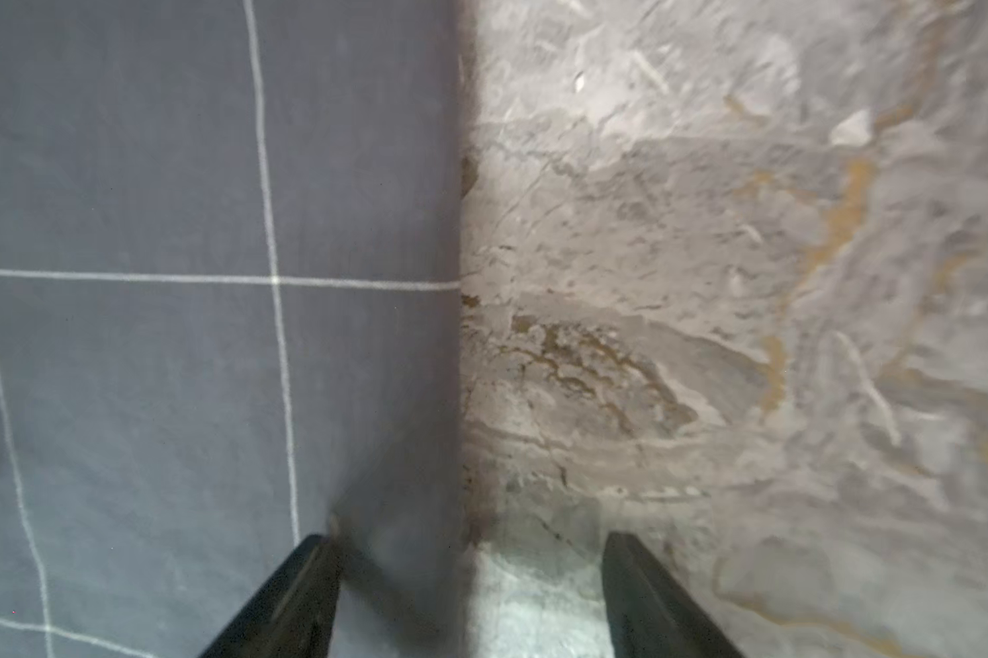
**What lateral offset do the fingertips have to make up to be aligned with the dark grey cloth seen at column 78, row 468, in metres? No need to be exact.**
left by 0.10

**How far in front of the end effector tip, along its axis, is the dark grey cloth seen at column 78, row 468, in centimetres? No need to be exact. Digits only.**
2

